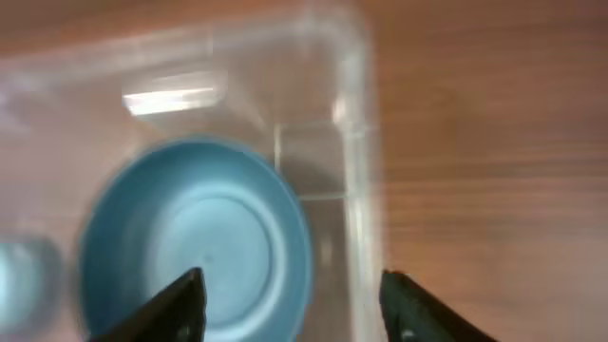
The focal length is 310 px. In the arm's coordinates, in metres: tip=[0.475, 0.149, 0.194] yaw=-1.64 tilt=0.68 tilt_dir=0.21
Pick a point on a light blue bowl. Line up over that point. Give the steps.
Light blue bowl: pixel (199, 208)
Going straight down, the gripper lands at: (348, 253)
Offset right in the picture ≈ -0.144 m
Offset up in the picture ≈ 0.041 m
Picture right, in the arm's axes = (cos(yaw), sin(yaw)) = (cos(-1.64), sin(-1.64)) = (-0.069, -0.998)
Picture up, in the arm's axes = (-sin(yaw), cos(yaw)) = (0.998, -0.069)
Move = offset right × picture right + offset up × picture up = -0.144 × (-0.069, -0.998) + 0.041 × (0.998, -0.069) = (0.051, 0.141) m
Target = tip + move = (0.475, 0.149) + (0.051, 0.141) = (0.526, 0.290) m
Distance to move = √(0.051² + 0.141²) = 0.150 m
Lined up before moving (within 0.02 m)? 0.150 ≥ 0.02, so no
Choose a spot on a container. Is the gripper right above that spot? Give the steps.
Container: pixel (256, 81)
Going straight down, the gripper lands at: (348, 253)
Offset right in the picture ≈ -0.093 m
Offset up in the picture ≈ 0.179 m
Picture right, in the arm's axes = (cos(yaw), sin(yaw)) = (cos(-1.64), sin(-1.64)) = (-0.069, -0.998)
Picture up, in the arm's axes = (-sin(yaw), cos(yaw)) = (0.998, -0.069)
Move = offset right × picture right + offset up × picture up = -0.093 × (-0.069, -0.998) + 0.179 × (0.998, -0.069) = (0.185, 0.080) m
Target = tip + move = (0.475, 0.149) + (0.185, 0.080) = (0.660, 0.229) m
Distance to move = √(0.185² + 0.080²) = 0.202 m
Lined up (within 0.02 m)? 0.202 ≥ 0.02, so no
